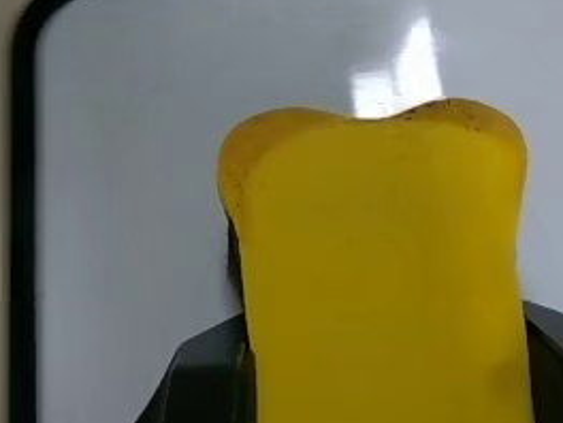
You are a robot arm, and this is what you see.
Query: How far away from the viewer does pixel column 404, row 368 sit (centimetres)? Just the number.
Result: 8.1
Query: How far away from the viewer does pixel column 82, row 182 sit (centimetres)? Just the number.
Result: 11.0
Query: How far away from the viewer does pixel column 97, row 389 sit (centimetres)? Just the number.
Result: 10.1
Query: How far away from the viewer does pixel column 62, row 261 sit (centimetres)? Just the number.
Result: 10.7
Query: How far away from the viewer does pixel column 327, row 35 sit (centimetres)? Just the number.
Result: 11.7
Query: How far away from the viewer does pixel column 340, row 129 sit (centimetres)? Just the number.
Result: 9.1
